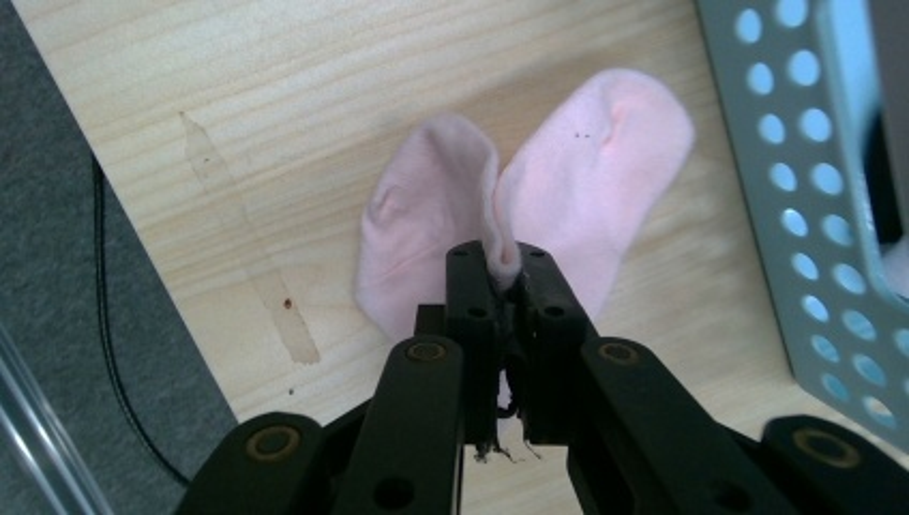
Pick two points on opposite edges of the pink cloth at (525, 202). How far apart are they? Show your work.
True size: about 9.9 cm
Edges: (363, 222), (667, 185)
Size in pixels = sqrt((667 - 363)^2 + (222 - 185)^2) = 306 px
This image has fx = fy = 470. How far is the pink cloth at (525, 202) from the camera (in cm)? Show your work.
Depth = focal length * true size / size in pixels = 470 * 9.9 / 306 = 15.2 cm
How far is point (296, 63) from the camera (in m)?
0.14
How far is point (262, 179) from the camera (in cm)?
14.9
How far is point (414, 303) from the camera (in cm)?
15.2
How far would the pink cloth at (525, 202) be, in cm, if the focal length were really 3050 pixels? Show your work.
Depth = focal length * true size / size in pixels = 3050 * 9.9 / 306 = 98.7 cm
